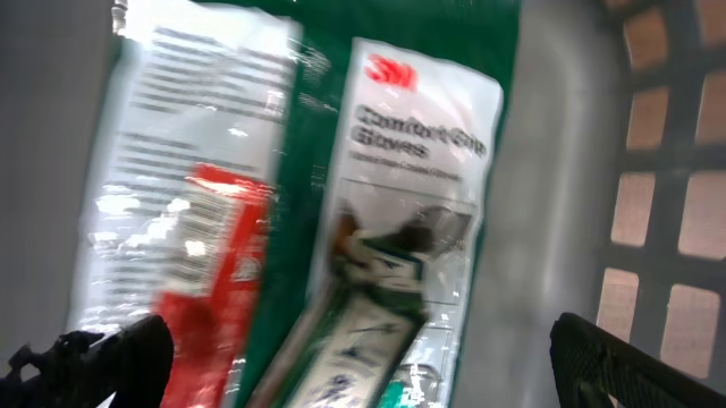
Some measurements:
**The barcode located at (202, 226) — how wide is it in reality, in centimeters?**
Approximately 1.3cm.

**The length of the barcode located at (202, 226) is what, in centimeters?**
around 3.3cm

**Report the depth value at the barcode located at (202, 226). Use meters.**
Around 0.119m.

